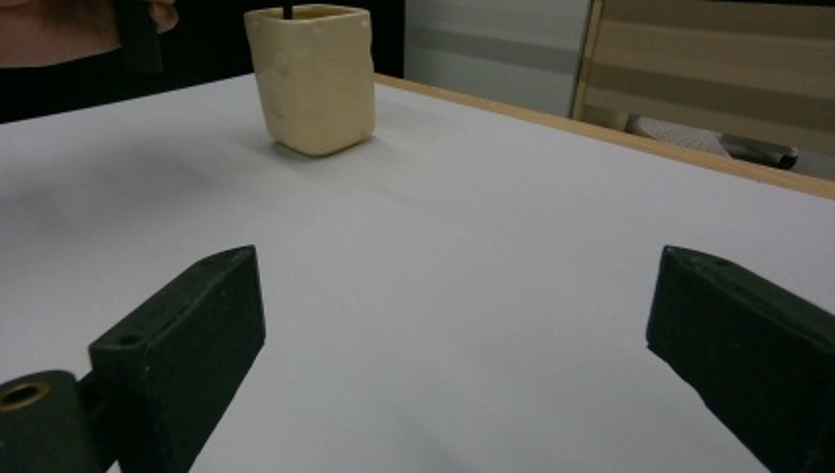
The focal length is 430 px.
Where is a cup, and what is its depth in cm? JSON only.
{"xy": [312, 48], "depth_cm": 32.0}
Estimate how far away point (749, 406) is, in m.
0.075
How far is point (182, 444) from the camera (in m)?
0.064
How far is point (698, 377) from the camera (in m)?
0.087
